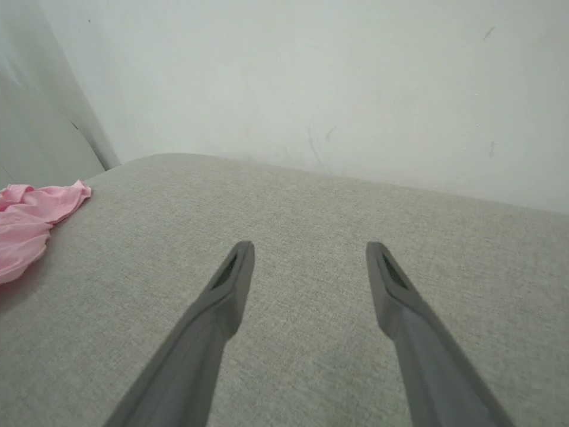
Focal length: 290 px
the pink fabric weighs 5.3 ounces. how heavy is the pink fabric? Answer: it weighs 5.3 ounces.
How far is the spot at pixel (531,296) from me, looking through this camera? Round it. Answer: Around 15 cm.
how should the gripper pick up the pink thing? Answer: pinch a raised fold gently and lift slowly so it doesn't snag.
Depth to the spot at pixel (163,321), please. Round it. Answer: Close to 17 cm.
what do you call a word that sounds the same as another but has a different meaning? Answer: a homophone
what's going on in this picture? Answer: two dark gripper fingers reach over a mostly empty grey surface, with a crumpled pink cloth at the left and a pale wall behind.
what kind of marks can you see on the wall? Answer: a few faint scuffs or scratches
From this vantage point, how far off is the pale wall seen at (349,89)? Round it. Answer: That's 40 cm.
